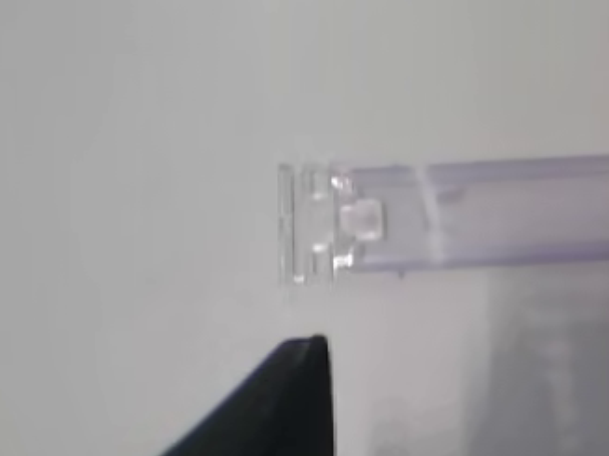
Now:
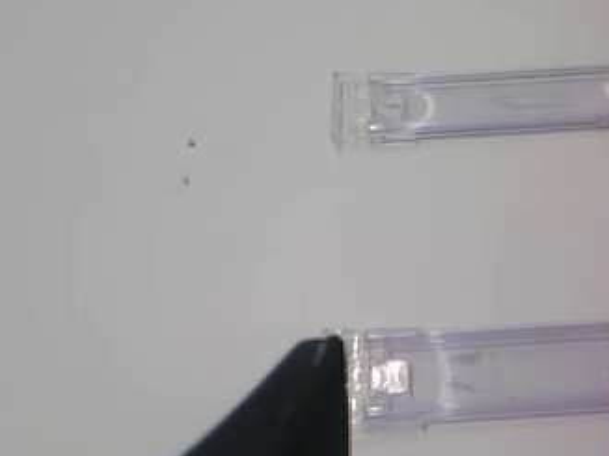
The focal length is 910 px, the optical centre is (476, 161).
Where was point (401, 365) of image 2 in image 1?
[373, 205]
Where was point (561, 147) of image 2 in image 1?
out of view
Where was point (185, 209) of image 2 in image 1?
out of view
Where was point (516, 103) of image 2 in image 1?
out of view
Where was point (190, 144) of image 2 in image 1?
out of view
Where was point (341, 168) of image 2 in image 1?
out of view
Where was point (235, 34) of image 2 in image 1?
out of view
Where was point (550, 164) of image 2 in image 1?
out of view
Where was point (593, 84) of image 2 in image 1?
out of view
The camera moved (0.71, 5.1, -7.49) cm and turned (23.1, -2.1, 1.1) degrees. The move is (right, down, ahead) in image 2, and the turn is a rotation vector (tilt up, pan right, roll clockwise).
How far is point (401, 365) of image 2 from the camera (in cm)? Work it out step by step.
In image 1: (373, 205)
Lens distortion: small
Corrected for the turn = (373, 205) rotated by (-23.1, 2.1, -1.1) degrees = (402, 603)
Parallax in y = 603 - 365 = 238 px
Pixels from centre = 603 - 161 = 442 px
Depth = (focal length * move down - pixels from centre * move ahead) / parallax = (910 * 5.1 - 442 * (-7.49)) / 238 = (4641 - (-3310.58)) / 238 = 7951.58 / 238 = 33.4 cm
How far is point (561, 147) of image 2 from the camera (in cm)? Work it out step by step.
In image 1: out of view, so can't triangulate
Depth: about 39.0 cm
